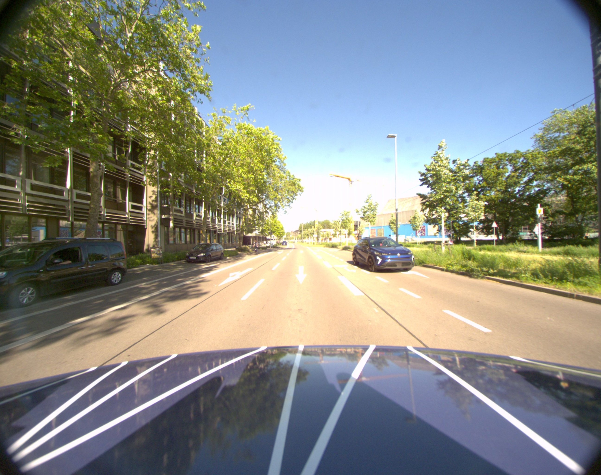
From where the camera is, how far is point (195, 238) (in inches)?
1166

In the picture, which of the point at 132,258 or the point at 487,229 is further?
the point at 487,229

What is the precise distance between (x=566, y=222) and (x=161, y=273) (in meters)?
62.6

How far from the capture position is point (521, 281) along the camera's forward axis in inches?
233

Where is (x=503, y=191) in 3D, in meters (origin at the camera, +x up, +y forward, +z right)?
(8.15, 35.42, 33.96)

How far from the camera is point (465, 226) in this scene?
1549 inches

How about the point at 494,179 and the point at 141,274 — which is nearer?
the point at 141,274

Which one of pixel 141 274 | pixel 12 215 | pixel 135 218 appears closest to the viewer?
pixel 141 274

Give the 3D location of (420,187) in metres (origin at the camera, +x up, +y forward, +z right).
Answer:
(2.94, 11.85, 6.64)

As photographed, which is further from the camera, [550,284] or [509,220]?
[509,220]

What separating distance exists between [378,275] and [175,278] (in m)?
9.72

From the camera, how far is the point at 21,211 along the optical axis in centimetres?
1221

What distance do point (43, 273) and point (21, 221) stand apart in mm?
13410

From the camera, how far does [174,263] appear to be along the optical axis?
1641 cm

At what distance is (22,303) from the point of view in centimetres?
553

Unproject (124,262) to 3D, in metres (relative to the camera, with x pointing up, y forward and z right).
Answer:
(-0.92, 8.72, -7.33)

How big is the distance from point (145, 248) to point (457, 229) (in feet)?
161

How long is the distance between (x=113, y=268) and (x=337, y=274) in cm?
915

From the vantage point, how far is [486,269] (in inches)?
280

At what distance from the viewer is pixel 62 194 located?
601 inches

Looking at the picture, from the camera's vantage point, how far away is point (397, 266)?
9.66 meters

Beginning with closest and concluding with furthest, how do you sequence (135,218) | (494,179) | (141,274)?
(141,274), (135,218), (494,179)

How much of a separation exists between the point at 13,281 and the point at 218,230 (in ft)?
100
